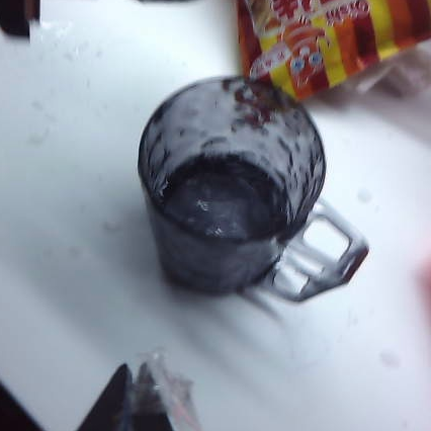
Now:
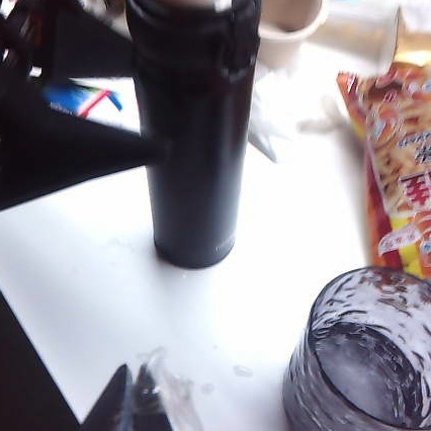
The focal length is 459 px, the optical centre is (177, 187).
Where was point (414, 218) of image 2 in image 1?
[283, 34]
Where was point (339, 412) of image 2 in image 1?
[181, 238]
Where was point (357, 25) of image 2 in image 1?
out of view
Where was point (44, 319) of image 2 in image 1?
out of view
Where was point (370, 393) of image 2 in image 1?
[244, 222]
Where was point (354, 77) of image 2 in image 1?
out of view
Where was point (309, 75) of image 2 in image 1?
out of view
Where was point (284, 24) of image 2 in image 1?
out of view
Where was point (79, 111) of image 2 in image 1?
out of view
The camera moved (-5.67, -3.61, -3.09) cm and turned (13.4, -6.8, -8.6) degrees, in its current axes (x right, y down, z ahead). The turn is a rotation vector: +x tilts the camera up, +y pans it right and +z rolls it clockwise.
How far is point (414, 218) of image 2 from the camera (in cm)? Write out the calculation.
Match in image 1: (283, 34)
Lens distortion: small
Without the rotation = (283, 34) rotated by (-13.4, 6.8, 8.6) degrees = (350, 164)
Shift in x = 350 - 414 = -64 px
Pixels from centre = 350 - 177 = 173 px
Depth = (focal length · move right - pixels from centre · move ahead) / shift = (459 · (-5.67) - 173 · (-3.09)) / (-64) = (-2602.53 - (-534.57)) / (-64) = -2067.96 / (-64) = 32.3 cm
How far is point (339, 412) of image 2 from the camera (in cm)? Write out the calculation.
Match in image 1: (181, 238)
Lens distortion: small
Without the rotation = (181, 238) rotated by (-13.4, 6.8, 8.6) degrees = (221, 357)
Shift in x = 221 - 339 = -118 px
Pixels from centre = 221 - 177 = 44 px
Depth = (focal length · move right - pixels from centre · move ahead) / shift = (459 · (-5.67) - 44 · (-3.09)) / (-118) = (-2602.53 - (-135.96)) / (-118) = -2466.57 / (-118) = 20.9 cm
